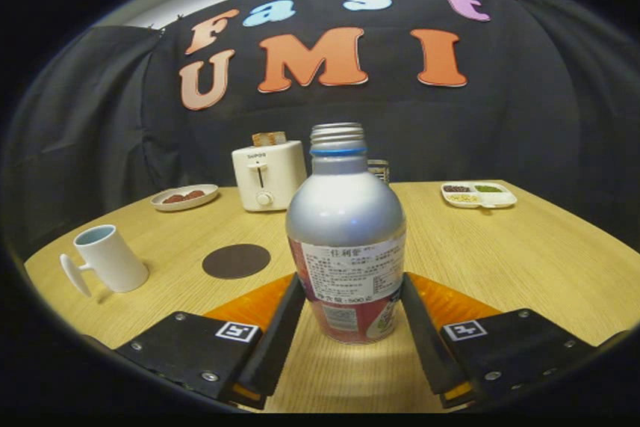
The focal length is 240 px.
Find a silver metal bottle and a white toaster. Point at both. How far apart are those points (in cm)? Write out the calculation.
Silver metal bottle: pixel (344, 214), depth ≈ 10.7 cm
White toaster: pixel (268, 174), depth ≈ 51.1 cm
Gap in the image plane ≈ 17.9 cm
Depth gap = 51.1 - 10.7 = 40.4 cm
Distance = sqrt(gap in the image plane^2 + depth gap^2) = sqrt(17.9^2 + 40.4^2) = 44.2 cm
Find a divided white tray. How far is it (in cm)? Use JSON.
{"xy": [479, 194], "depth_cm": 52.3}
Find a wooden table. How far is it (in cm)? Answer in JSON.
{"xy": [533, 259], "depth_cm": 25.7}
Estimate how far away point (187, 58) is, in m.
0.78
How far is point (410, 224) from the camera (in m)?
0.43
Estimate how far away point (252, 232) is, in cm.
42.7
